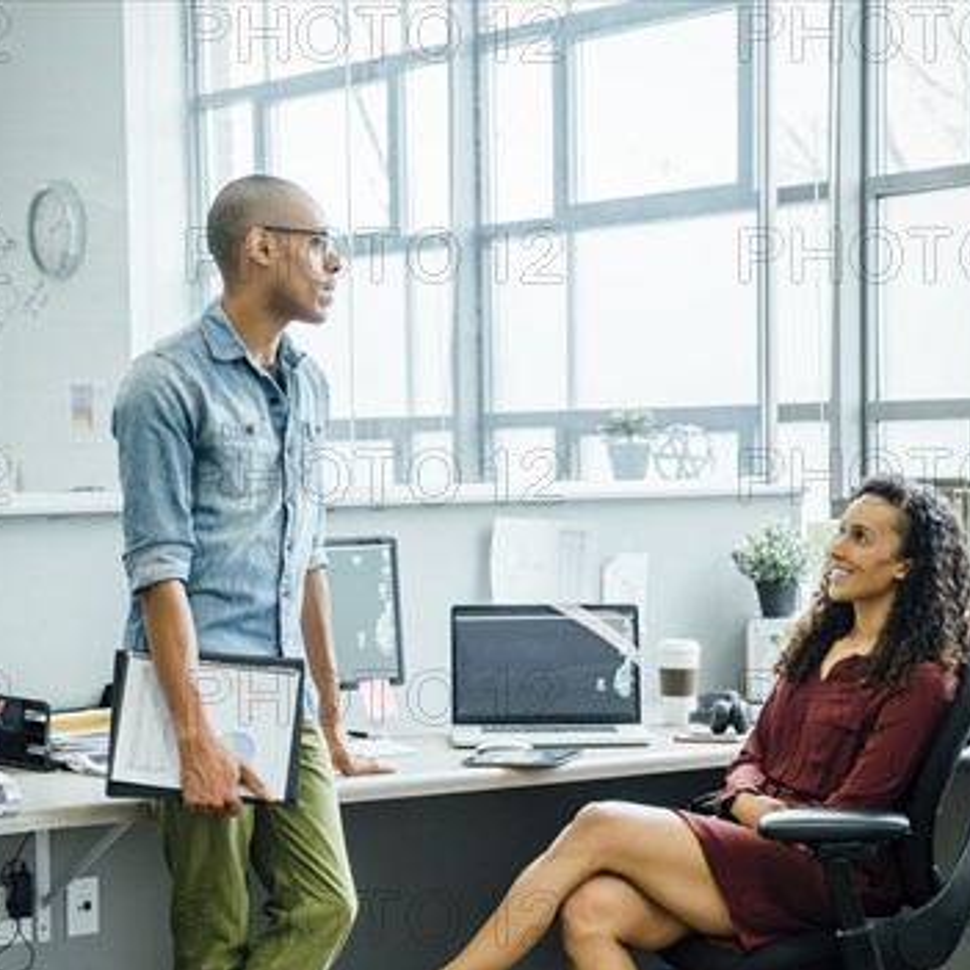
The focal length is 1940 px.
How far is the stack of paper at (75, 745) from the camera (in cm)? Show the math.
Edge pixels: (83, 708), (83, 774)
Real size ~ 10.5 cm
Size in the image = 774 - 708 = 66 px
Depth = focal length * real size / size in the image = 1940 * 10.5 / 66 = 308.6 cm
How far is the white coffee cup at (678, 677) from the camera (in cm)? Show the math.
Edge pixels: (679, 638), (679, 727)
Real size ~ 16.5 cm
Size in the image = 727 - 638 = 89 px
Depth = focal length * real size / size in the image = 1940 * 16.5 / 89 = 359.7 cm
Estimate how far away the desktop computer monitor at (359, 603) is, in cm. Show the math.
Edge pixels: (360, 537), (369, 680)
Real size ~ 25.6 cm
Size in the image = sqrt((369 - 360)**2 + (680 - 537)**2) = 143 px
Depth = focal length * real size / size in the image = 1940 * 25.6 / 143 = 347.3 cm
